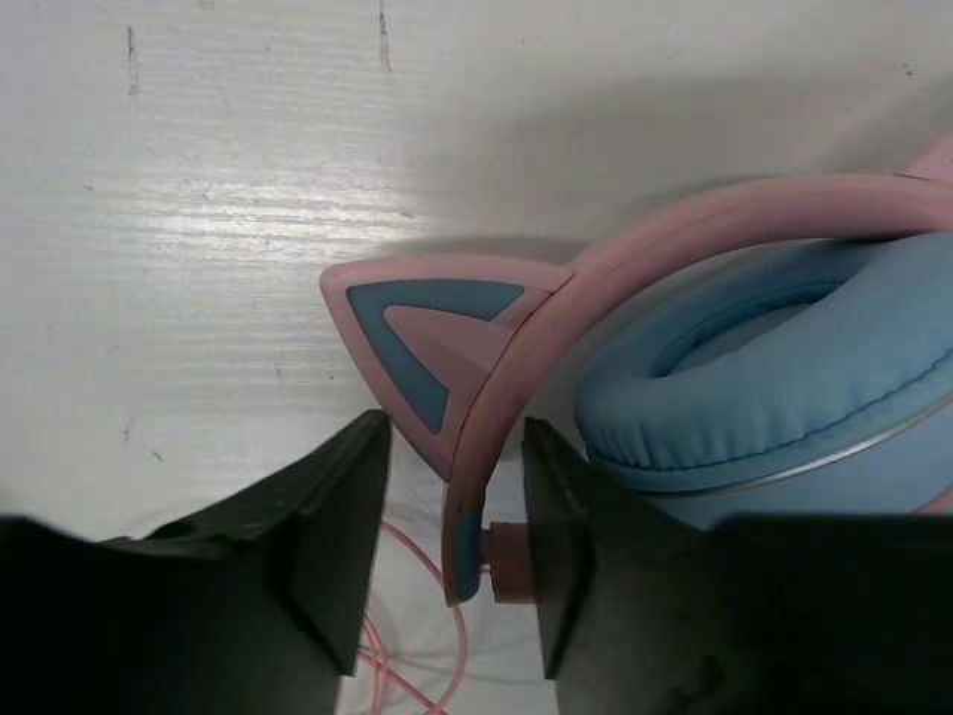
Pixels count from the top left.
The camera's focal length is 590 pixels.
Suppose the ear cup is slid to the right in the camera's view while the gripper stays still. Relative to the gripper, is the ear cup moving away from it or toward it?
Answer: away from it
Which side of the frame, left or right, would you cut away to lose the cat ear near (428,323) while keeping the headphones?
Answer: left
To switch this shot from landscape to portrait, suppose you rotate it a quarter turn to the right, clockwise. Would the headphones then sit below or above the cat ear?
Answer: below
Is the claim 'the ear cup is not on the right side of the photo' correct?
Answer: no
